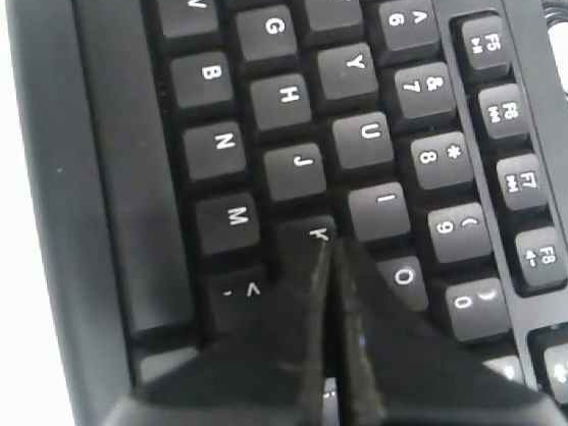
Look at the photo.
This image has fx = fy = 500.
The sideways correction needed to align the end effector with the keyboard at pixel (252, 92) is 2.0 cm left.
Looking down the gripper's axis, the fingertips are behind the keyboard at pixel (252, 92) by 2.9 cm.
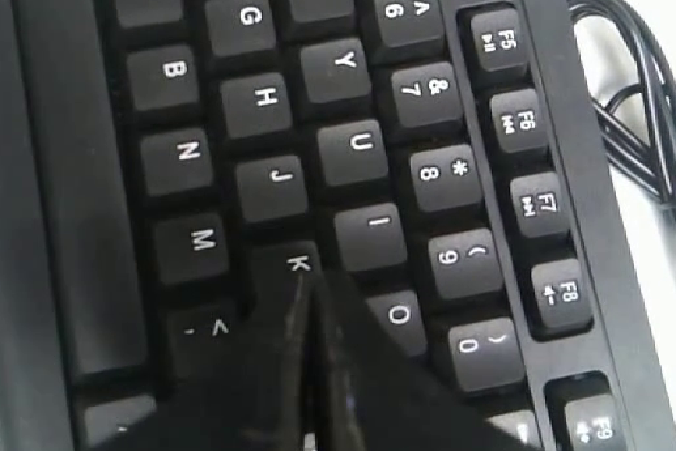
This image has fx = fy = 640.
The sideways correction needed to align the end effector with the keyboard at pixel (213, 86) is 2.1 cm left.
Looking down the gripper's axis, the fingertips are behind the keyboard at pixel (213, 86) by 4.1 cm.
